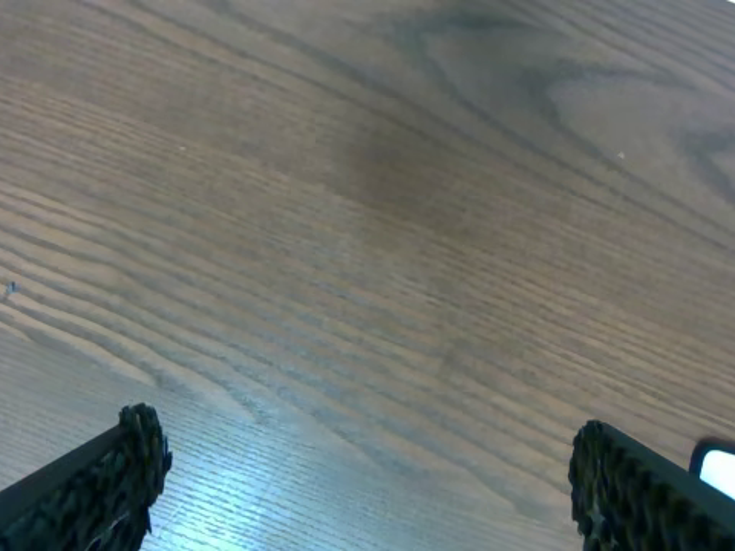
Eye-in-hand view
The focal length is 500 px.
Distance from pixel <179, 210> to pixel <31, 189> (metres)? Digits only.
0.088
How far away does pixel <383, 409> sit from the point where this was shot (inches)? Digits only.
11.4
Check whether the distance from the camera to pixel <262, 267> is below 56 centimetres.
yes
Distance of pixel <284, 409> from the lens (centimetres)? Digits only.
28.6
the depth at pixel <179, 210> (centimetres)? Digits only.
29.3
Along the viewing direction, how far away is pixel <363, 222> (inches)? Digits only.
11.7
